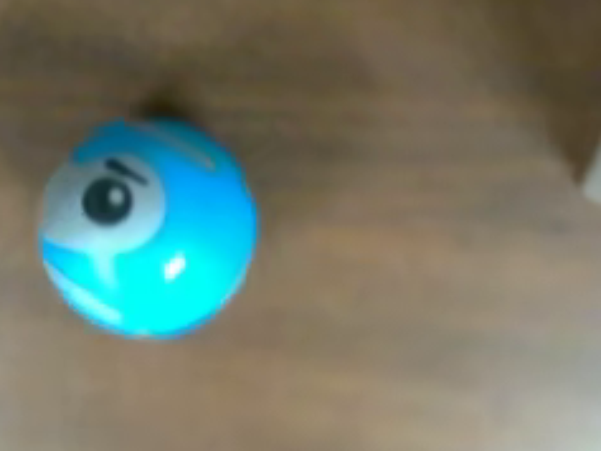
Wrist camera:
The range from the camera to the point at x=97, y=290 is 20.4cm.
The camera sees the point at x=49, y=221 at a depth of 20.2cm.
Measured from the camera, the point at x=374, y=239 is 26.3cm away.
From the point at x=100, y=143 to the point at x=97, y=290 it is 3.7cm.
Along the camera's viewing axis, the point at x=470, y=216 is 26.2cm out.
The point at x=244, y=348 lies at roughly 26.8cm from the camera.
